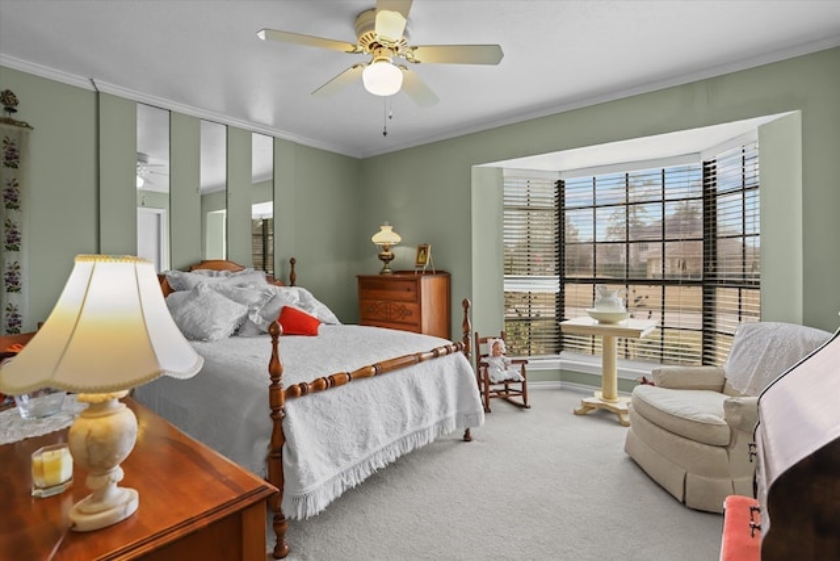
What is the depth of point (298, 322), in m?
3.184
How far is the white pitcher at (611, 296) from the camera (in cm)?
349.6
